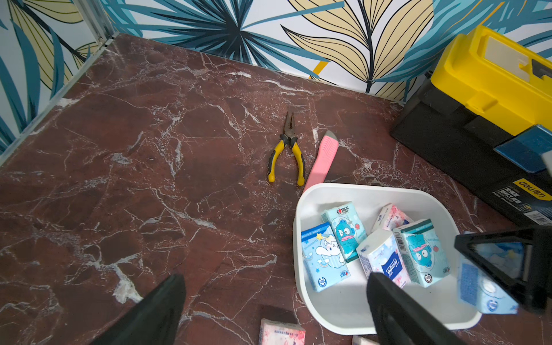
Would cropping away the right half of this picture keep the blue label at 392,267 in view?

No.

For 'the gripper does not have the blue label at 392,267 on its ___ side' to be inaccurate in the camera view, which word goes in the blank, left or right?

Right.

